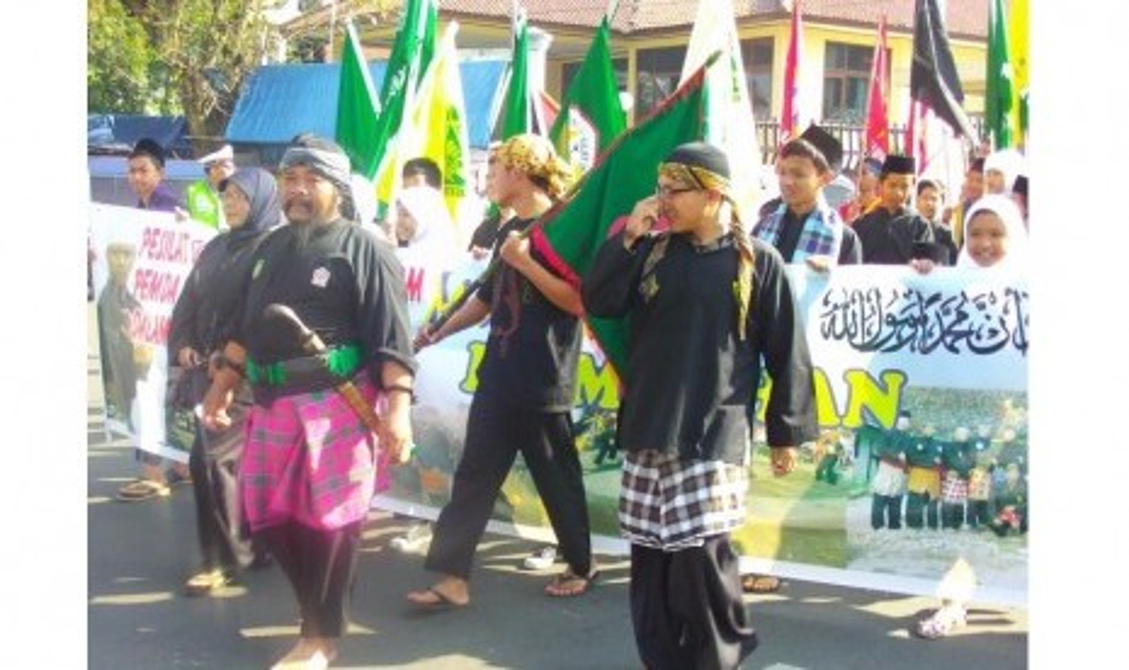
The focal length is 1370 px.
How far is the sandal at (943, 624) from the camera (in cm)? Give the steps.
Endpoints: (918, 636), (965, 608)
Real span ≈ 19.3 cm
Span in the image = √((965 - 918)² + (636 - 608)²) = 55 px
Distance from the camera = focal length · real span / span in the image = 1370 · 19.3 / 55 = 480.7 cm
